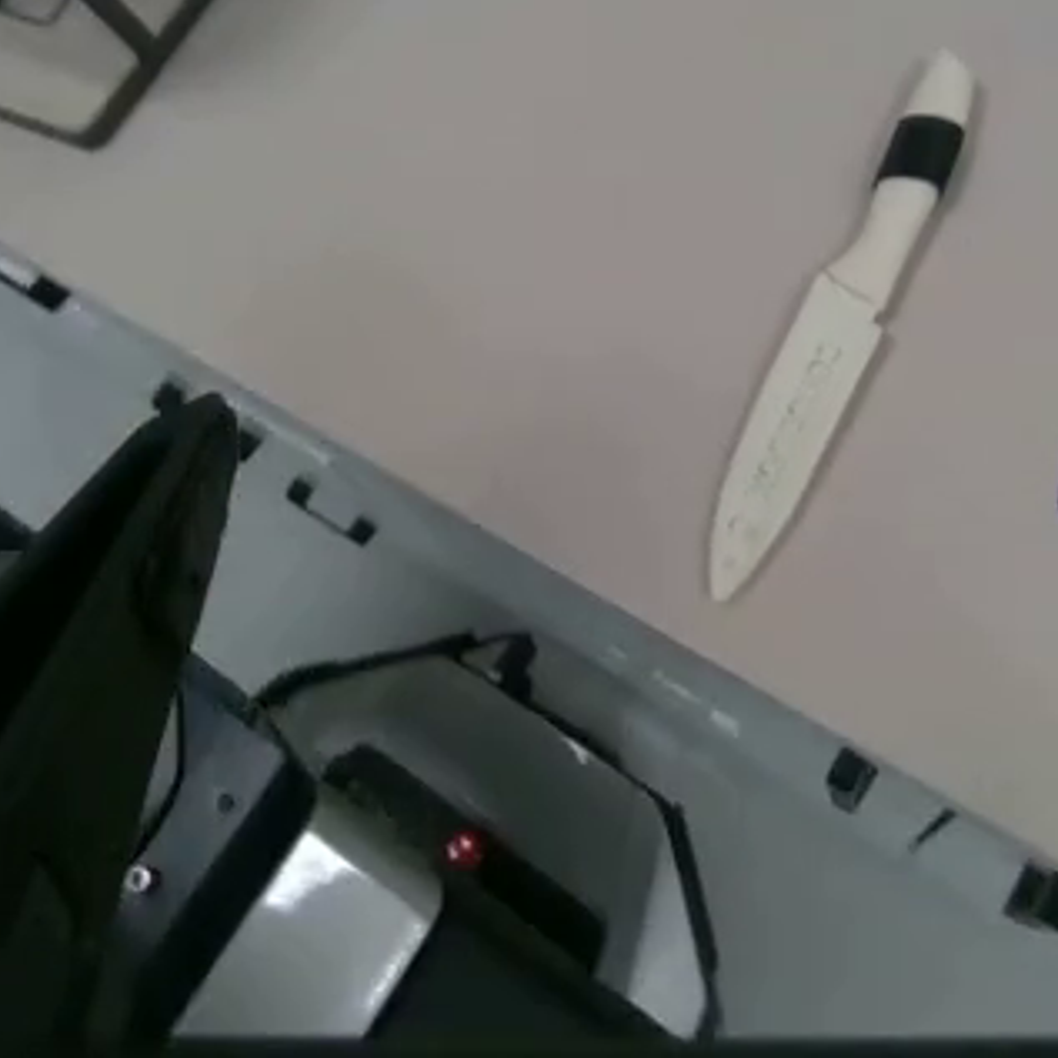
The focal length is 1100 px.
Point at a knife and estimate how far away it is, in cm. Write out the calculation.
Position in the image: (812, 375)
Opposite edges: (711, 593), (962, 65)
Apparent size = √((962 − 711)² + (593 − 65)²) = 585 px
True size ≈ 18.2 cm
Distance from the camera = focal length × true size / apparent size = 1100 × 18.2 / 585 = 34.2 cm
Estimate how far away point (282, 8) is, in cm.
43.3
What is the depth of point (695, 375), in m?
0.34
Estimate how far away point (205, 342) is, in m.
0.39
